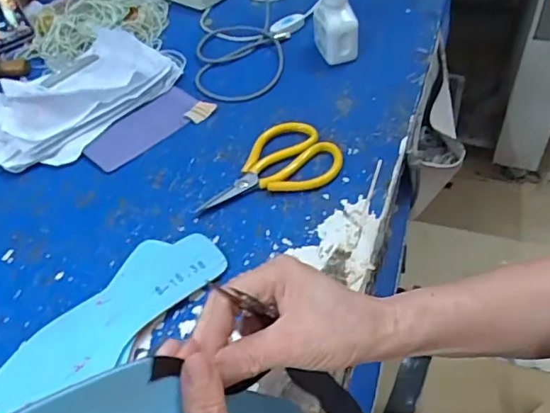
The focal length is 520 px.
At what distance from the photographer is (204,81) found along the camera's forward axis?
69.2 cm

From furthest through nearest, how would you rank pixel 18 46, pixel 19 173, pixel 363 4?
pixel 18 46 > pixel 363 4 > pixel 19 173

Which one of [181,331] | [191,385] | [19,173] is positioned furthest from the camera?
[19,173]

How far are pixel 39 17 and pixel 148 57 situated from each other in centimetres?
25.0

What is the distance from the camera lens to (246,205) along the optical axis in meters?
0.541

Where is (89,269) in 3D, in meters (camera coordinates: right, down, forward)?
(-0.176, 0.060, 0.509)

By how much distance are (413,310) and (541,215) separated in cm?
126.8

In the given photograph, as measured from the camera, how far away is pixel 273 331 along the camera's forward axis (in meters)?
0.300

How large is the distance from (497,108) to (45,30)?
1.490 m

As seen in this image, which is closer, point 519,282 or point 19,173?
point 519,282

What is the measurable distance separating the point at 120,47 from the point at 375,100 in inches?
12.89

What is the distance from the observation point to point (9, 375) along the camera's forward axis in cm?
41.3

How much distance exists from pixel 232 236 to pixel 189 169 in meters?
0.114

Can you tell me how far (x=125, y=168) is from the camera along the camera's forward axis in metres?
0.593

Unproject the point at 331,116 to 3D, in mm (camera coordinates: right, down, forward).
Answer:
(67, -107, 616)

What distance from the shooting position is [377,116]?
0.618 metres

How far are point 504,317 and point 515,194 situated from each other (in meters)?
1.176

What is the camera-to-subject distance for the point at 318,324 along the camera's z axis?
0.986 feet

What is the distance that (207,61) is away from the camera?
2.340 ft

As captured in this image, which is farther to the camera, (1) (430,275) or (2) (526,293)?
(1) (430,275)

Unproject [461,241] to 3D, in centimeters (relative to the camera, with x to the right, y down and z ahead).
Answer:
(48.0, 9.0, 131.6)

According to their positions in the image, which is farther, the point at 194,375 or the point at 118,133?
the point at 118,133

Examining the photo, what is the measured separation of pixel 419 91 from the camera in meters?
0.655
